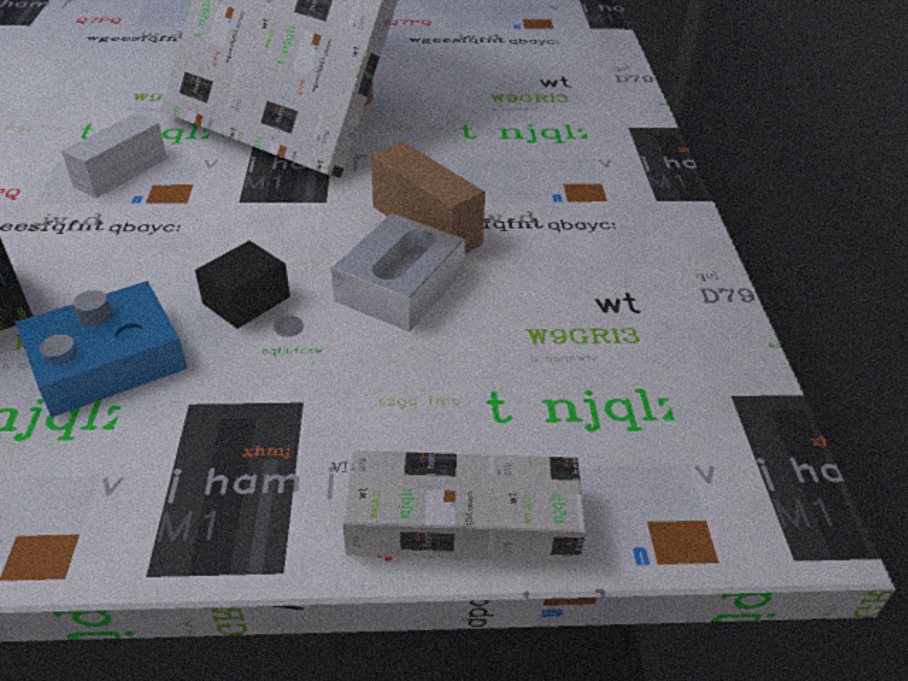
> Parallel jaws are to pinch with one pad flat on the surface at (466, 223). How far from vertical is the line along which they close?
Approx. 90°
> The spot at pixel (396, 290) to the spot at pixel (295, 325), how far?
Approx. 7 cm
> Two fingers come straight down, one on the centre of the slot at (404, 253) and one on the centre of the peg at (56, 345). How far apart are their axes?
Approx. 21 cm
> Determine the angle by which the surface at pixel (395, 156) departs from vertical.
Approx. 90°
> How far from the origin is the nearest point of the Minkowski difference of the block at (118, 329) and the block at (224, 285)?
Approx. 3 cm
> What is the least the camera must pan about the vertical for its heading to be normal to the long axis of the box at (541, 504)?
Approx. 1°
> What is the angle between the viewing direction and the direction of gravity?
Approx. 47°
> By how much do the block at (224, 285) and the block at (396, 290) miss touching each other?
Approx. 3 cm
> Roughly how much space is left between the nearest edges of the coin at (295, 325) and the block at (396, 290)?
Approx. 3 cm
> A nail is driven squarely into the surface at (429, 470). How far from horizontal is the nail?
Approx. 90°
